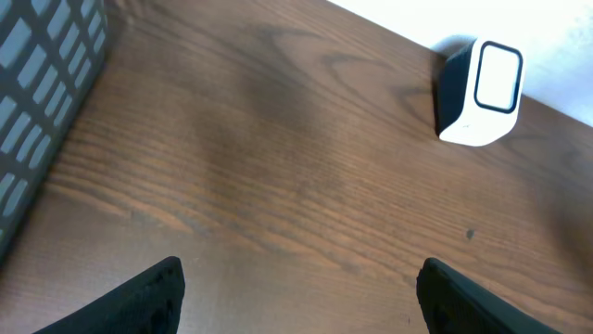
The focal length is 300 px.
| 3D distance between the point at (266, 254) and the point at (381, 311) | 0.15 m |
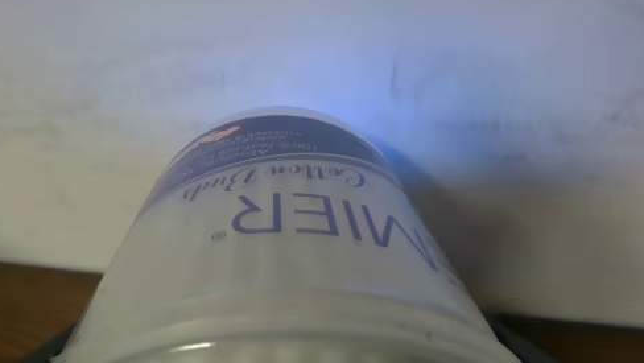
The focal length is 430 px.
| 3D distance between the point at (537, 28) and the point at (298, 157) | 0.08 m |
